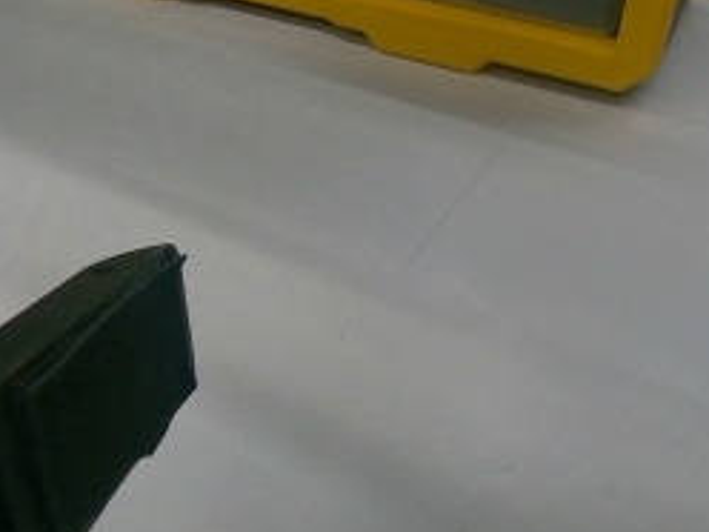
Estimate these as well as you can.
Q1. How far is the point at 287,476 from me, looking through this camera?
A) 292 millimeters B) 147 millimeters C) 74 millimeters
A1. B

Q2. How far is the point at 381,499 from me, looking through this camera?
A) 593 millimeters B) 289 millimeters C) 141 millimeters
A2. C

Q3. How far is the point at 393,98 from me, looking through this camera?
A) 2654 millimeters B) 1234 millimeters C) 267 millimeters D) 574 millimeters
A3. C

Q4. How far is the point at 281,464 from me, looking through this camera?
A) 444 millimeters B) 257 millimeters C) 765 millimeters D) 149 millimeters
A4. D

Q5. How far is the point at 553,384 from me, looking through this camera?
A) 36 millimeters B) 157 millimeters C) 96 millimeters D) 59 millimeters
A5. B

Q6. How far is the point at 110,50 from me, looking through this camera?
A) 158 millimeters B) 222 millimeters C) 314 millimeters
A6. C

